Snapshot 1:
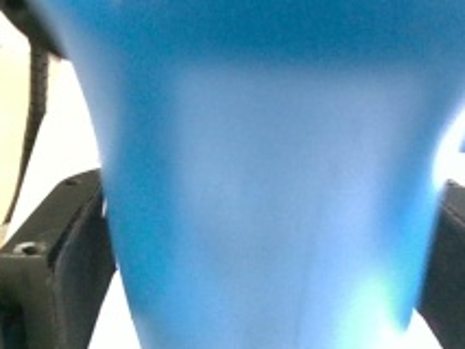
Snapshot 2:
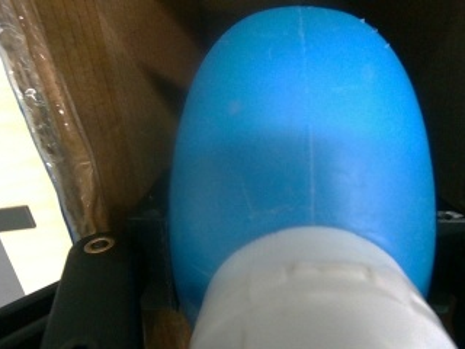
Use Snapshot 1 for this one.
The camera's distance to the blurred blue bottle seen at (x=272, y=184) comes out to 6 cm.
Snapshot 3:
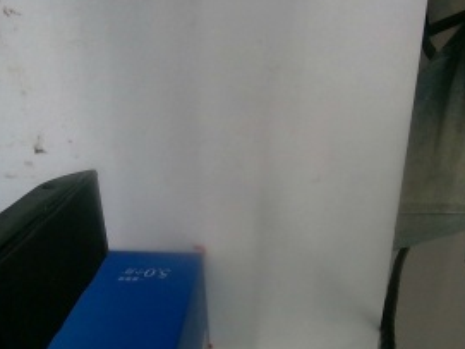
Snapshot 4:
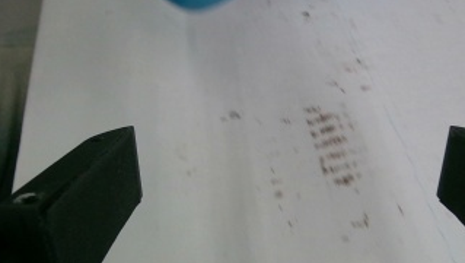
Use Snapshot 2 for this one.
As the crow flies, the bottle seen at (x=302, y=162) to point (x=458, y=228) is 4 cm.
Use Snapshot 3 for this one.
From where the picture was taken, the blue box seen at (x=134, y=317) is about 22 cm away.
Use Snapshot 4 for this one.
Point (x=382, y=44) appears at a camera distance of 31 cm.
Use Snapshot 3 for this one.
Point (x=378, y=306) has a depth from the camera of 29 cm.
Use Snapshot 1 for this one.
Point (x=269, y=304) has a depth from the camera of 7 cm.
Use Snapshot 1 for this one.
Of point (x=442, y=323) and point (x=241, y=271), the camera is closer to point (x=241, y=271).
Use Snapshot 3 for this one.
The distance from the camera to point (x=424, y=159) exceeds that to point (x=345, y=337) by 7 cm.
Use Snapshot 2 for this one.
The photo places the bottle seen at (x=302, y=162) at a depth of 6 cm.
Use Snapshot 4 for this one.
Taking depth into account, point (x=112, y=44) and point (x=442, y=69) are 32 cm apart.
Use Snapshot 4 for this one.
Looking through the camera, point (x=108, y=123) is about 26 cm away.
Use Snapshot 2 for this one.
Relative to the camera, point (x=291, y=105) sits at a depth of 6 cm.
